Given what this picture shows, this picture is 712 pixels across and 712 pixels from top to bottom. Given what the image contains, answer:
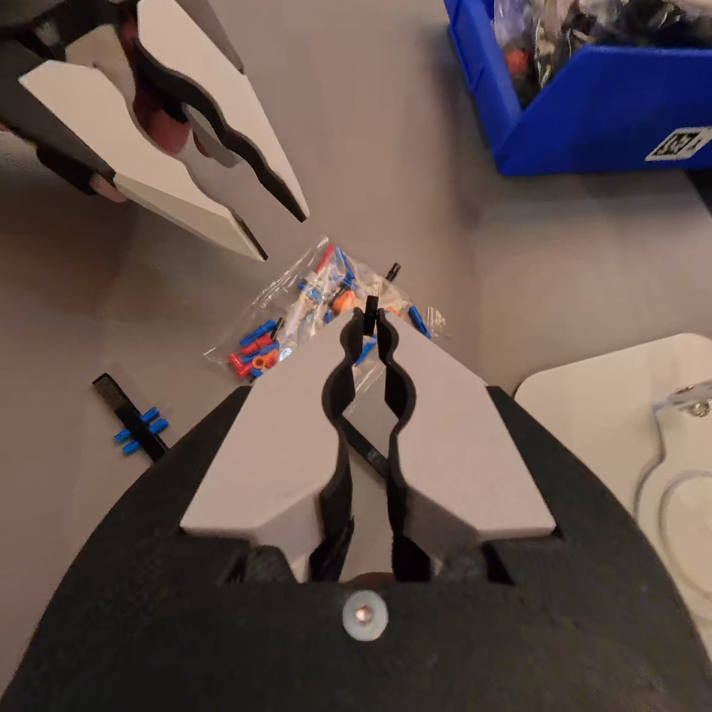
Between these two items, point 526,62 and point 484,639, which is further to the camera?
point 526,62

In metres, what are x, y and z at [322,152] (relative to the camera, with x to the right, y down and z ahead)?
(-0.024, -0.154, 0.289)

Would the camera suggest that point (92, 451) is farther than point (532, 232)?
No

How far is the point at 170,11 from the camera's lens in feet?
0.519

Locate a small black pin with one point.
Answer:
(370, 307)

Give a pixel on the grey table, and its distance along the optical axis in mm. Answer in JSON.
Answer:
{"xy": [382, 139], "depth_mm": 298}

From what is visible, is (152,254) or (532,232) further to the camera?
(532,232)

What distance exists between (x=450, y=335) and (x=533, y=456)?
0.586ft

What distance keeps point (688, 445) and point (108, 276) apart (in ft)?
1.220

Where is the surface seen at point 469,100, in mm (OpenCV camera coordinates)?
(98, -218, 319)

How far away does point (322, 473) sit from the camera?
2.89 inches

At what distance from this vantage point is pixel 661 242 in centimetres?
28.6

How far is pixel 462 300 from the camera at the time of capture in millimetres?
258

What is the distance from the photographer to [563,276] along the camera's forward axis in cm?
27.0

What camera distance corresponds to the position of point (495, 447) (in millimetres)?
78

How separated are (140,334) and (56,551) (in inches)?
4.57

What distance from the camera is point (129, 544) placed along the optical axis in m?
0.063

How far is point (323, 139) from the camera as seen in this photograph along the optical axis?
0.963 ft

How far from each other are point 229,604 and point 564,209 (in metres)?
0.331
